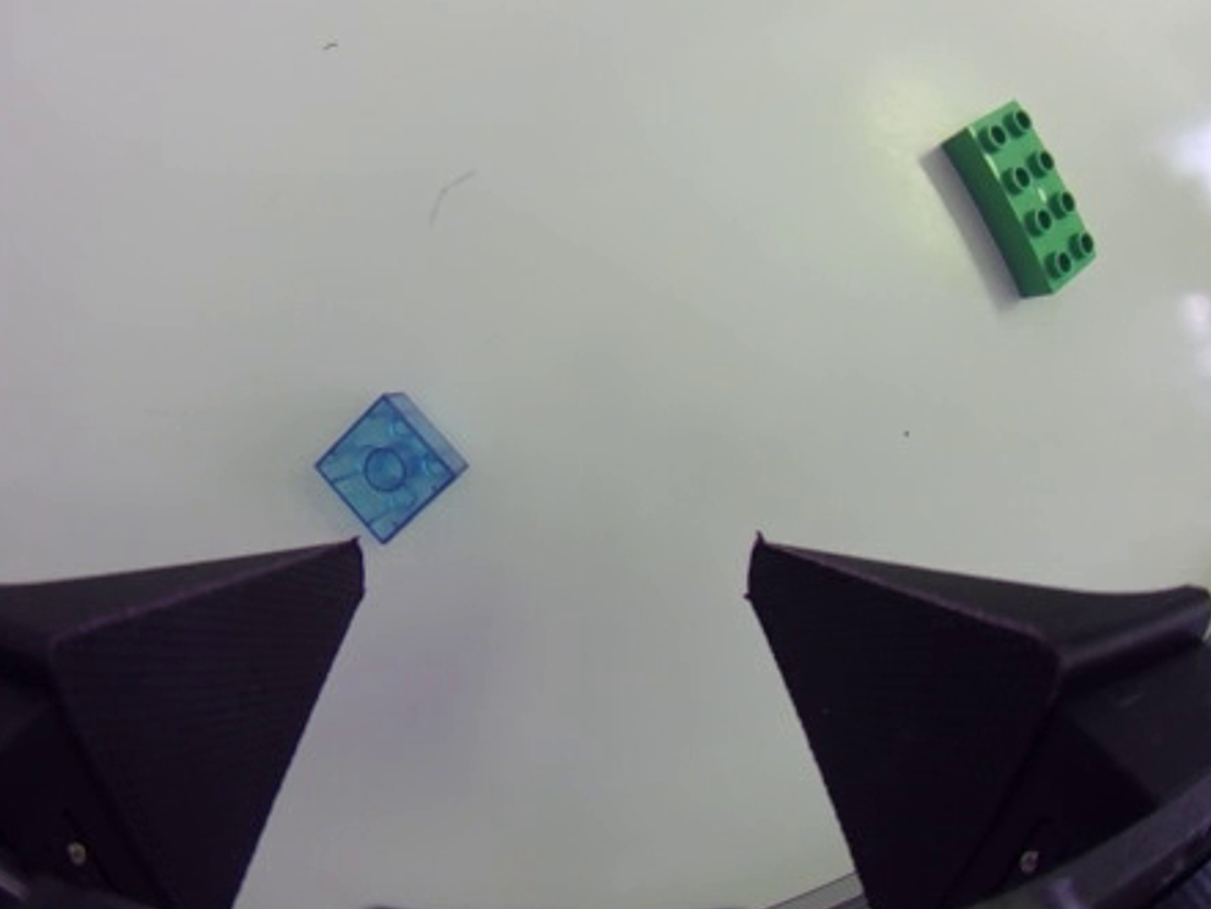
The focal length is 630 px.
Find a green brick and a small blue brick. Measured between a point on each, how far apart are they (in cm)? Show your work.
Green brick: pixel (1020, 199), depth ≈ 15.6 cm
Small blue brick: pixel (391, 465), depth ≈ 17.1 cm
Gap in the image plane ≈ 21.7 cm
Depth gap = 17.1 − 15.6 = 1.5 cm
Straight-line distance = √(gap in the image plane² + depth gap²) = √(21.7² + 1.5²) = 21.8 cm
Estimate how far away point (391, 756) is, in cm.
19.9
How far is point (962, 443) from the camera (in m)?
0.18
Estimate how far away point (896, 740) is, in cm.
6.1
